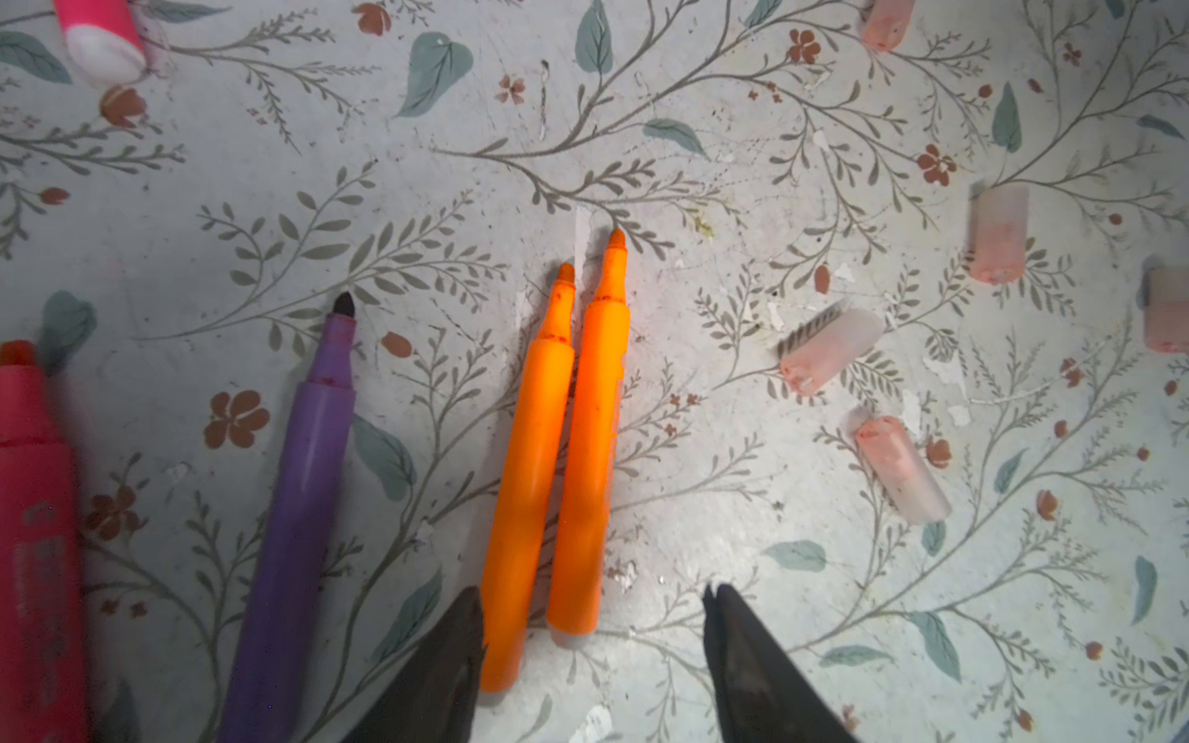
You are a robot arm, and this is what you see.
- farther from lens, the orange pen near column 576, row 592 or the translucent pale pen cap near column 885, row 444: The translucent pale pen cap.
